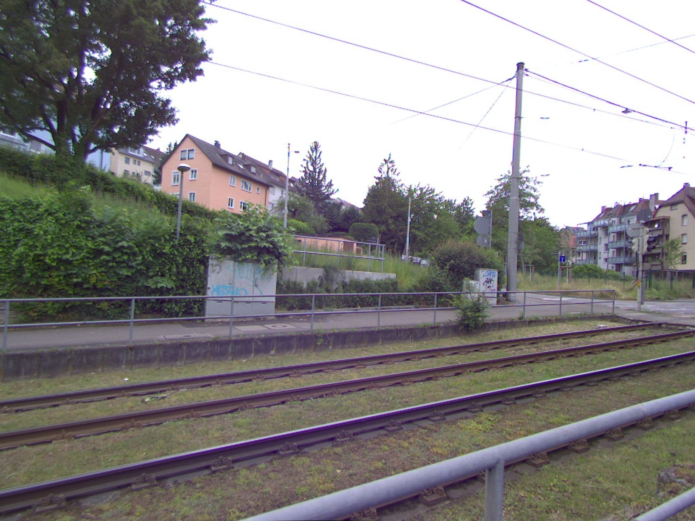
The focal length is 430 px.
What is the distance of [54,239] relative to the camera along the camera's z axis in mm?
9526

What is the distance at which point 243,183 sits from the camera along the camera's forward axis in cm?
5775

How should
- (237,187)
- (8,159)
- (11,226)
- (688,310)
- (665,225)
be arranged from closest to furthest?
(11,226)
(688,310)
(8,159)
(237,187)
(665,225)

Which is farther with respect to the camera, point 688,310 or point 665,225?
point 665,225

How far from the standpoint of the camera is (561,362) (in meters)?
9.34

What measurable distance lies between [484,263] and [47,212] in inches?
600

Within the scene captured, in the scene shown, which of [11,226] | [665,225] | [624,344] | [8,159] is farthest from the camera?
[665,225]

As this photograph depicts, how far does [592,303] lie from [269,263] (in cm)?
1514

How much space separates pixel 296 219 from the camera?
5040 centimetres

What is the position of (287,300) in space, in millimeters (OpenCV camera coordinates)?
(-1889, 1210, 13372)

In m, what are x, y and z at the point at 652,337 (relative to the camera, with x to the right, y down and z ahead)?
(8.58, 2.11, 12.53)

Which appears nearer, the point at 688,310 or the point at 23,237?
the point at 23,237

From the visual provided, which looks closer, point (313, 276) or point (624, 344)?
point (624, 344)

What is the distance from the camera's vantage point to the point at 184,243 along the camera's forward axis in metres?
11.1

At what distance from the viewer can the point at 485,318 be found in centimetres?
1373

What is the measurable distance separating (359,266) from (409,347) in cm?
533

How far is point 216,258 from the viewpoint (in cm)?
1148

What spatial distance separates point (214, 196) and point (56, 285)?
145 ft

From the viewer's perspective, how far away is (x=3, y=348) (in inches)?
278

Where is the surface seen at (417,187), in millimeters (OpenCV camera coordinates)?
(10073, -10135, 62411)

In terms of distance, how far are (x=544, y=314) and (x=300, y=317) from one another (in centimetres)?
860

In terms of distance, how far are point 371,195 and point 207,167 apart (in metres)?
25.6

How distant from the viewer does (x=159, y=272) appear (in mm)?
11209
